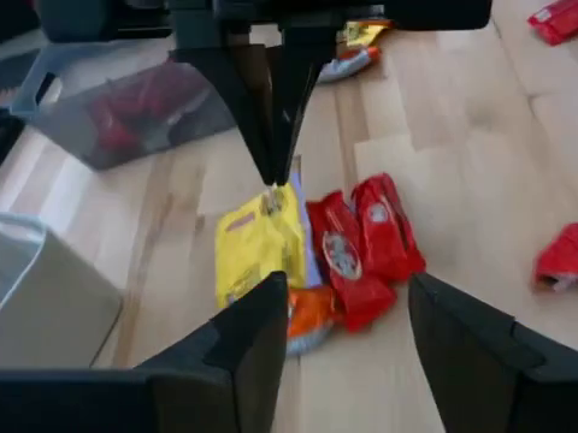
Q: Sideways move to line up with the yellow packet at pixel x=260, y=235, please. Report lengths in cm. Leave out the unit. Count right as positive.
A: -4.6
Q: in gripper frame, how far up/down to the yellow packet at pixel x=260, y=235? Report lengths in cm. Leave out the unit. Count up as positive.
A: -4.2
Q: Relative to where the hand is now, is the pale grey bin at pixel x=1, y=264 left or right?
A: left
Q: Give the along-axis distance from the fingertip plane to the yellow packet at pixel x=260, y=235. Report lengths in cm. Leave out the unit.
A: 14.2
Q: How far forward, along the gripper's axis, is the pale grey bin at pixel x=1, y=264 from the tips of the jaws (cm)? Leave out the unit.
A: 17.7
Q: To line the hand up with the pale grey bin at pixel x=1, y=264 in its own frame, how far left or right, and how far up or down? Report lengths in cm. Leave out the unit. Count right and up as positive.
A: (-25.7, -8.1)
